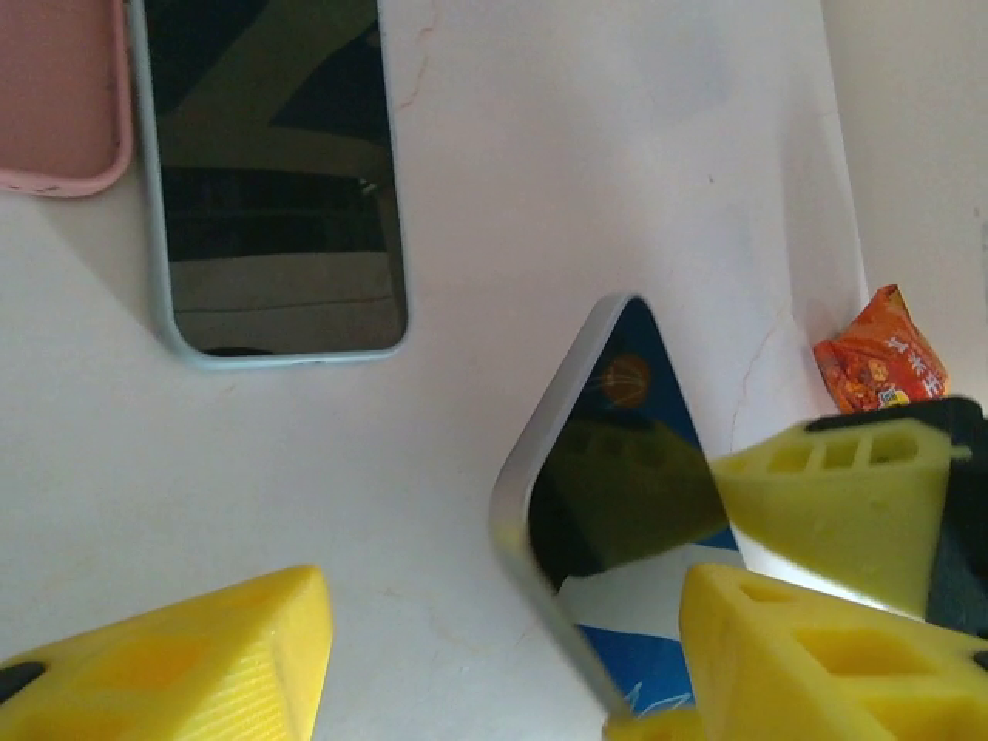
How far off is the pink case near [54, 93] from the fingertips in each gripper direction? Answer: 4.2 in to the left, 2.7 in up, 3.4 in forward
